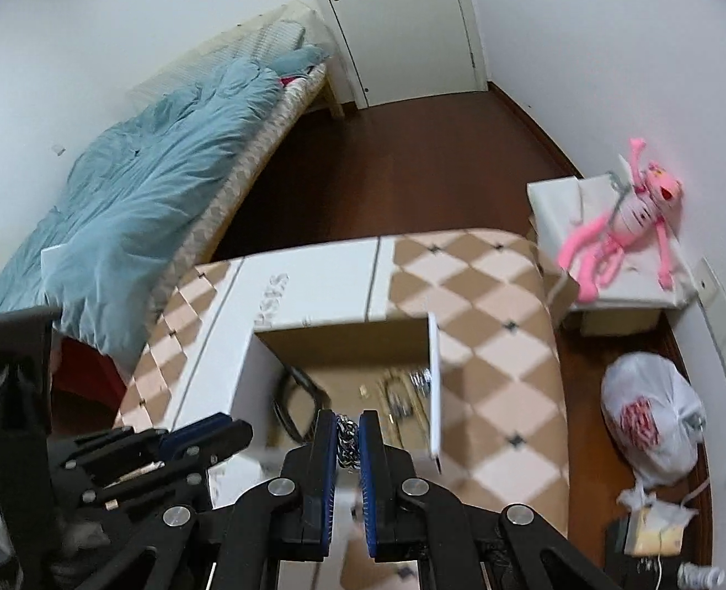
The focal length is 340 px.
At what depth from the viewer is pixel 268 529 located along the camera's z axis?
55 mm

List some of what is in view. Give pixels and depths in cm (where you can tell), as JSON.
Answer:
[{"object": "heavy silver chain", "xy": [347, 438]}, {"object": "box", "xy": [434, 377], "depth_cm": 24.3}, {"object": "pink plush toy", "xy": [625, 221], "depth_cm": 60.1}, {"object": "white plastic bag", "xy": [653, 420]}]

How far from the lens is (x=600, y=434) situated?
574 millimetres

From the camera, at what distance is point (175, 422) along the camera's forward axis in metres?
0.360

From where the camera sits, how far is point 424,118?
1.852m

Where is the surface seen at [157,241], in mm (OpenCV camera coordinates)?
(-398, -116, 573)

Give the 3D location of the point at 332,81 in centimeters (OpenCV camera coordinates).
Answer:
(-18.9, -151.4, 205.2)

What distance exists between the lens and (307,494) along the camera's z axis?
2.80 inches

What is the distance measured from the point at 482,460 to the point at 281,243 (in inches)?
48.16

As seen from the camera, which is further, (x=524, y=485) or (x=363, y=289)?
(x=363, y=289)

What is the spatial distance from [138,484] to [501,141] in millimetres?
1800

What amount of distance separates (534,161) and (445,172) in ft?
1.406

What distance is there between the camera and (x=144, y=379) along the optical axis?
16.71 inches

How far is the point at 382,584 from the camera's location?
0.202m

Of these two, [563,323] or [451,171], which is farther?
[451,171]

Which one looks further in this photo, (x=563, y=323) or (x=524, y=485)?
(x=563, y=323)

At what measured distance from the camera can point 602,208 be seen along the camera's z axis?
0.727 m

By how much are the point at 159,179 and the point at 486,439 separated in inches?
31.35
